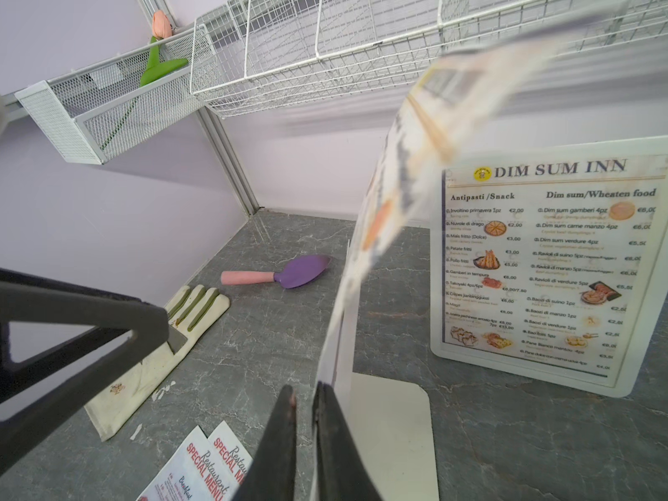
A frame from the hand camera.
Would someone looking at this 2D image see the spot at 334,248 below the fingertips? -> No.
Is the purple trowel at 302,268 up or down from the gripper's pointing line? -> It's down.
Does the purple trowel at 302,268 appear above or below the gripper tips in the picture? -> The purple trowel at 302,268 appears above the gripper tips in the picture.
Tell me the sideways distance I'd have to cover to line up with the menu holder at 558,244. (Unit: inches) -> It's 8.4 in to the right.
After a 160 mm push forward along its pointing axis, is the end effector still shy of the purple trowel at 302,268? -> yes
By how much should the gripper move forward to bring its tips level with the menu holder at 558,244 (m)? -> Still 0.151 m.
